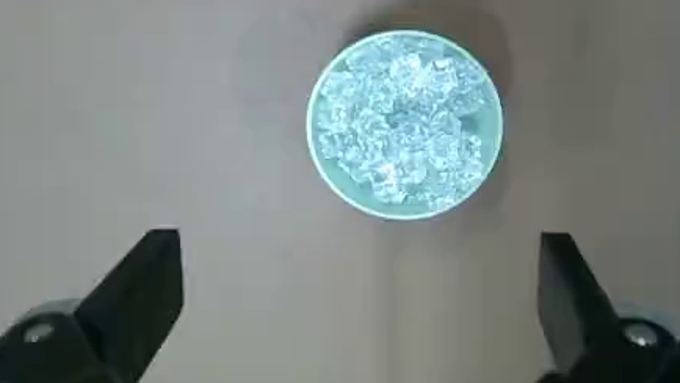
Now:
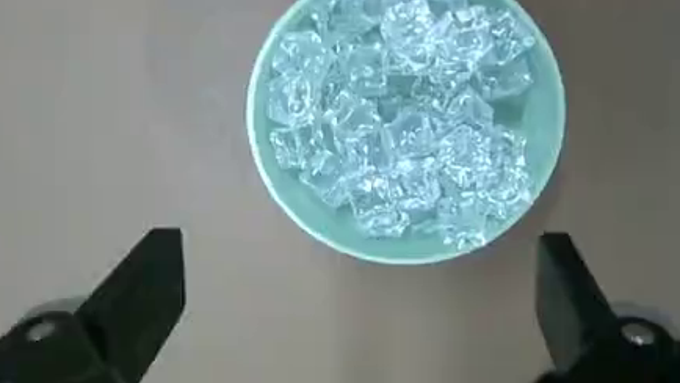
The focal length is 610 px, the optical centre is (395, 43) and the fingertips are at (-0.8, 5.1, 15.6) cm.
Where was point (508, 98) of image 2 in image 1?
[469, 114]
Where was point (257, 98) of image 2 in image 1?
[312, 113]
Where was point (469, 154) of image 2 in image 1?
[444, 149]
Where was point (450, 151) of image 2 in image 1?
[432, 147]
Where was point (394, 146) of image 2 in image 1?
[397, 144]
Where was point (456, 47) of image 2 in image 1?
[436, 83]
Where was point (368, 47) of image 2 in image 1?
[381, 82]
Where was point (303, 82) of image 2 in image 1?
[340, 103]
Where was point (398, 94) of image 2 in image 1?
[400, 112]
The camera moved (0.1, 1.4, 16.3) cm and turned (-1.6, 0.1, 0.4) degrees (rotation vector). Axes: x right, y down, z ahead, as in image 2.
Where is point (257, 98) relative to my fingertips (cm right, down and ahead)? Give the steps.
Same point in image 1: (312, 113)
Lens distortion: small
With the camera's turn undone = (312, 113) rotated by (1.6, -0.1, -0.4) degrees = (312, 96)
Disparity in x = 312 - 257 = 55 px
Pixels from centre = 312 - 395 = -83 px
Depth = (focal length · move right - pixels from centre · move ahead) / disparity = (610 · 0.1 - (-83) · 16.3) / 55 = (61 - (-1352.9)) / 55 = 1413.9 / 55 = 25.7 cm
Right of the camera = (x - centre x) · depth / focal length = (257 - 395) · 25.7 / 610 = -5.8 cm
Down from the camera = (y - centre y) · depth / focal length = (98 - 43) · 25.7 / 610 = 2.3 cm
Offset = (right, down, depth) - fingertips = (-5.8, 2.3, 25.7) - (-0.8, 5.1, 15.6) = (-5.0, -2.8, 10.1) cm
Between the fingers? no
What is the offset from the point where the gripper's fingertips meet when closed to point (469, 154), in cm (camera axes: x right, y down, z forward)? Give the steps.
Same point in image 1: (444, 149)
Lens distortion: small
With the camera's turn undone = (444, 149) rotated by (1.6, -0.1, -0.4) degrees = (443, 131)
Disparity in x = 443 - 469 = -26 px
Pixels from centre = 443 - 395 = 48 px
Depth = (focal length · move right - pixels from centre · move ahead) / disparity = (610 · 0.1 - 48 · 16.3) / (-26) = (61 - 782.4) / (-26) = -721.4 / (-26) = 27.7 cm
Right of the camera = (x - centre x) · depth / focal length = (469 - 395) · 27.7 / 610 = 3.4 cm
Down from the camera = (y - centre y) · depth / focal length = (154 - 43) · 27.7 / 610 = 5.0 cm
Offset = (right, down, depth) - fingertips = (3.4, 5.0, 27.7) - (-0.8, 5.1, 15.6) = (4.2, -0.1, 12.1) cm
Between the fingers? no
